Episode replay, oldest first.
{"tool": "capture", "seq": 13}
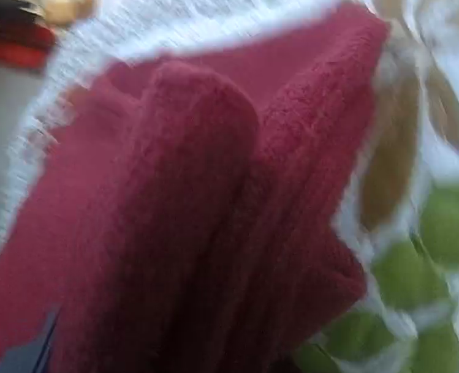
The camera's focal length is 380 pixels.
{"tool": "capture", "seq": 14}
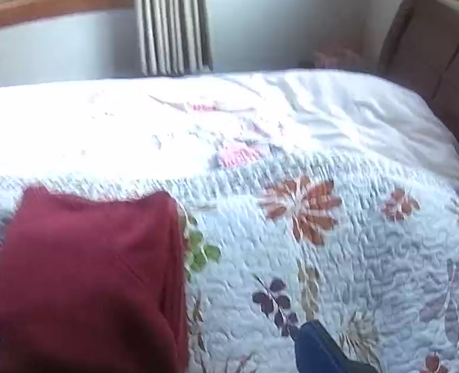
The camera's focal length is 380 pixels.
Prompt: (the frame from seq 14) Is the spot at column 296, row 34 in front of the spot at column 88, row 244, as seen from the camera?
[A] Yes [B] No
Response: B

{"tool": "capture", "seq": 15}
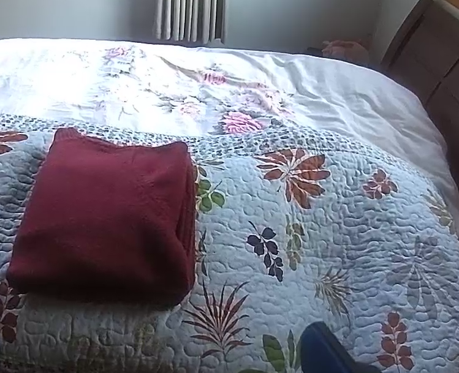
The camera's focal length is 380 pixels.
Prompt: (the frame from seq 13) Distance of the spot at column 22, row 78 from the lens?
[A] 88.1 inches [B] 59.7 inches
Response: A

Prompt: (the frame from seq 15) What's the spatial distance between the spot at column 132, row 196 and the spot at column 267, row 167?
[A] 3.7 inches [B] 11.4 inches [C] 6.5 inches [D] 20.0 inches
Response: B

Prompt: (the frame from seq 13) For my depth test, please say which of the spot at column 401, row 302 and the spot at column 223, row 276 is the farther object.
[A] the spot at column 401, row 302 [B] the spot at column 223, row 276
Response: A

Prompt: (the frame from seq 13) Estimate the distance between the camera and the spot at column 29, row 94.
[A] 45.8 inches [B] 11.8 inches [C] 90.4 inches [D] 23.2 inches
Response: C

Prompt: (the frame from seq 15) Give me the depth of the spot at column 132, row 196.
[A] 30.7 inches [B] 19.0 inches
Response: B

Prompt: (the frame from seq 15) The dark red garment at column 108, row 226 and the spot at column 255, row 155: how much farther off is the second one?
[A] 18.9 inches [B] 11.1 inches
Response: B

